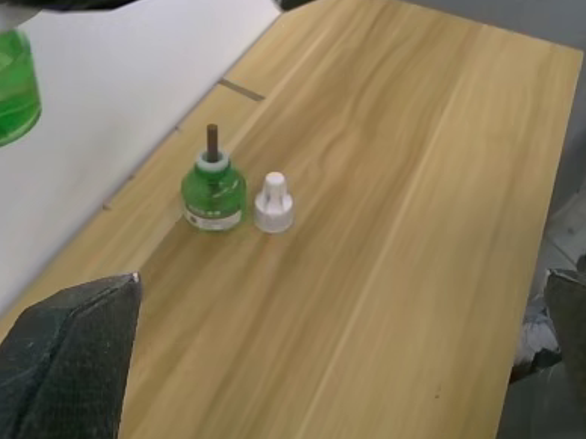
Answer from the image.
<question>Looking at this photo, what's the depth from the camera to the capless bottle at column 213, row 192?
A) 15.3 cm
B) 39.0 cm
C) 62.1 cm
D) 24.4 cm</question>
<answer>B</answer>
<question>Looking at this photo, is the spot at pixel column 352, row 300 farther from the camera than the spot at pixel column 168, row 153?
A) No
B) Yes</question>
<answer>A</answer>
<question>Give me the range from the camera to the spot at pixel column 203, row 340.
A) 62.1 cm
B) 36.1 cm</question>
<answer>B</answer>
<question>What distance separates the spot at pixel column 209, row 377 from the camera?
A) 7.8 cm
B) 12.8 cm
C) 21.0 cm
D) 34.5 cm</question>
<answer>D</answer>
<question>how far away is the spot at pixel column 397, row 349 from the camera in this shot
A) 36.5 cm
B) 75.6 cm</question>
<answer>A</answer>
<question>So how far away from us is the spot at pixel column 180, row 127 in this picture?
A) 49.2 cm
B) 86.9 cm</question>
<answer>A</answer>
